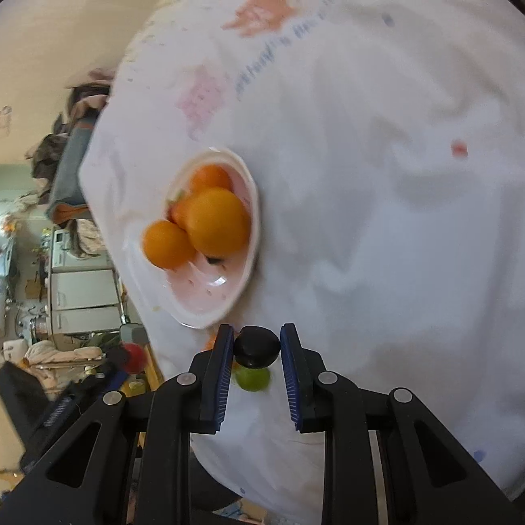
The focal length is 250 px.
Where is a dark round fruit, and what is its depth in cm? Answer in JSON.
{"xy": [257, 350], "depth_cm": 12.2}
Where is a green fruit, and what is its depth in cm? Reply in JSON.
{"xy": [252, 379], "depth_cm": 20.1}
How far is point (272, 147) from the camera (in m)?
0.20
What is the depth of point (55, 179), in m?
0.47
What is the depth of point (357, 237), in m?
0.15
